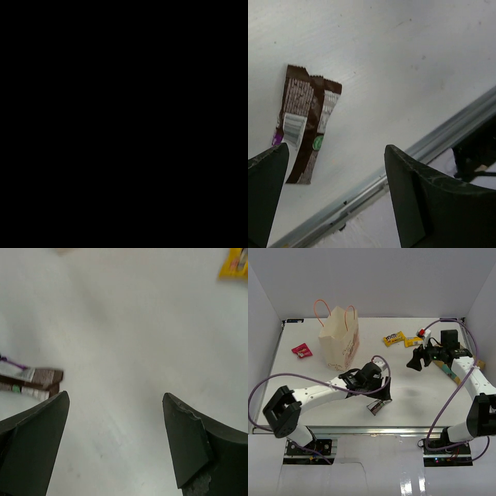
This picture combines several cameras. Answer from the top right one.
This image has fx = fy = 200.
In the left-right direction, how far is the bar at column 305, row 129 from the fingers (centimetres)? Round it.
3 cm left

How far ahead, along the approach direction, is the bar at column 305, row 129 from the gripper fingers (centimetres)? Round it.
4 cm

